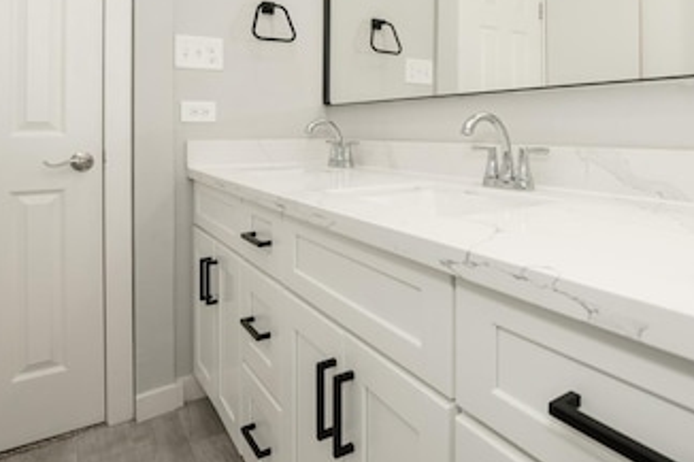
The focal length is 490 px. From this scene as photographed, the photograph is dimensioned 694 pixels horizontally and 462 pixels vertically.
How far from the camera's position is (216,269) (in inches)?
64.5

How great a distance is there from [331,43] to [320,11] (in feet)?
0.50

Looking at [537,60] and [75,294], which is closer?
[537,60]

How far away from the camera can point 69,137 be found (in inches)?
67.7

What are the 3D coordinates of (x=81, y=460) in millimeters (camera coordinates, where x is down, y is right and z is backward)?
(649, -749, -1753)

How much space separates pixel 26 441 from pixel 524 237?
5.90 ft

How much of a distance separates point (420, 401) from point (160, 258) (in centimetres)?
141

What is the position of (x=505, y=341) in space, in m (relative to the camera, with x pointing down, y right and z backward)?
(0.12, 0.19, -0.56)

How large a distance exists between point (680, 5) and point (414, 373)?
84cm

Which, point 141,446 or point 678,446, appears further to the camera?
point 141,446

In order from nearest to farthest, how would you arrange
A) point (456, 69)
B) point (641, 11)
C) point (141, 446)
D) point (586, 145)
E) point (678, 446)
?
point (678, 446) → point (641, 11) → point (586, 145) → point (456, 69) → point (141, 446)

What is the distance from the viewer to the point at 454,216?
32.3 inches

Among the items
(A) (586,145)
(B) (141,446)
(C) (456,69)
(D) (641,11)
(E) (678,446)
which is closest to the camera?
(E) (678,446)

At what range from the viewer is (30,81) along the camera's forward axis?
1.65 m

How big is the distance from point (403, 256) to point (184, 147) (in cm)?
140

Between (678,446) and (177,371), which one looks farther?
(177,371)

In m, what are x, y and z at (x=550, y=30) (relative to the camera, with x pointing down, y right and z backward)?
(-0.49, 0.50, -1.07)

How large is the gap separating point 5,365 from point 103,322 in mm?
263

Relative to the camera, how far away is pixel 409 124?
1.65 metres

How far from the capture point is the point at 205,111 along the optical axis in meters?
1.88

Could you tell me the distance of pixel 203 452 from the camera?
1732 mm

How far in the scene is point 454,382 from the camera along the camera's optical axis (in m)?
0.65

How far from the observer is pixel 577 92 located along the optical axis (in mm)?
1052
